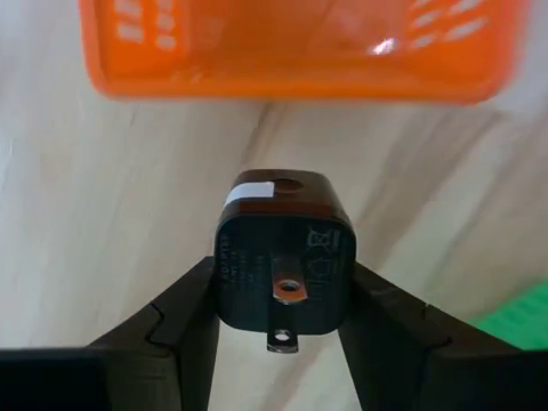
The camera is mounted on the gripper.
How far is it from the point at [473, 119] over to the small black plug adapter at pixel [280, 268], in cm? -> 13.8 cm
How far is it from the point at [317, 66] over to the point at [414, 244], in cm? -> 10.0 cm
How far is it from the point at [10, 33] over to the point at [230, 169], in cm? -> 12.4 cm
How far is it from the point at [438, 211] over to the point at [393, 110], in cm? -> 5.5 cm
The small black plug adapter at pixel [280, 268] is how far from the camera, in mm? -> 83 mm
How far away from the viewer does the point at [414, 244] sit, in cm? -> 19.2 cm
